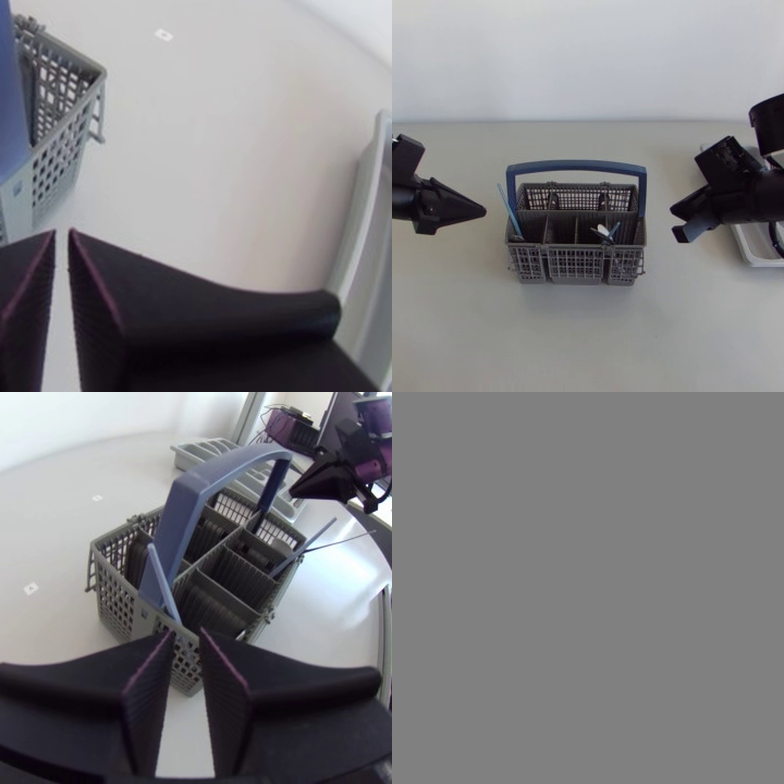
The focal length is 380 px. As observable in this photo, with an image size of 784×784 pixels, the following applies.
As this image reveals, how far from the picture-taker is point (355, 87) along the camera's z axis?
487 mm

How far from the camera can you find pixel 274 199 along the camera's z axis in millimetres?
340

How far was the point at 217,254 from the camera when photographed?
29.4cm

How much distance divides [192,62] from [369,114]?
0.839 ft

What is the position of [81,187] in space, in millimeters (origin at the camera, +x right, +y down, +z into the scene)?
(-86, -6, 277)

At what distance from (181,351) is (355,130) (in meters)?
0.449

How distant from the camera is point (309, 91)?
438mm

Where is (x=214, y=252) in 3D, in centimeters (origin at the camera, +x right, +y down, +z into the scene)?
(1.6, 4.3, 29.4)

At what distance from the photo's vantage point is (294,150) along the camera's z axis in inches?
14.86

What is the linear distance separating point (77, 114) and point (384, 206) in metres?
0.352

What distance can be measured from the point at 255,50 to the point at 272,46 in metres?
0.036

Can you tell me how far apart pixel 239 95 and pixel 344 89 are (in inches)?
7.21

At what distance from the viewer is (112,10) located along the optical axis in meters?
0.391

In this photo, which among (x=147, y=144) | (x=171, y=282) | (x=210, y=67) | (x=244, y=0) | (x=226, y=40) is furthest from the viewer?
(x=244, y=0)

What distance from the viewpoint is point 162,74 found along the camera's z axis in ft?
1.195

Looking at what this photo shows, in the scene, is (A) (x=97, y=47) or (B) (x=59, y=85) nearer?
(B) (x=59, y=85)

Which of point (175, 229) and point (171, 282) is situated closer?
point (171, 282)

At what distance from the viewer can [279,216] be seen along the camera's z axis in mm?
332

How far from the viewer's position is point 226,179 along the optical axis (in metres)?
0.330

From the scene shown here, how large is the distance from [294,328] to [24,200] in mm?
142

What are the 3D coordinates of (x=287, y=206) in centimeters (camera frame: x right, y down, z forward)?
(8.5, 1.1, 34.1)

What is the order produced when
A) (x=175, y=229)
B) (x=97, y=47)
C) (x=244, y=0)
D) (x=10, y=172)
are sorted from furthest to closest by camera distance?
1. (x=244, y=0)
2. (x=97, y=47)
3. (x=175, y=229)
4. (x=10, y=172)

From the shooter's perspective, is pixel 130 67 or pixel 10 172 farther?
pixel 130 67
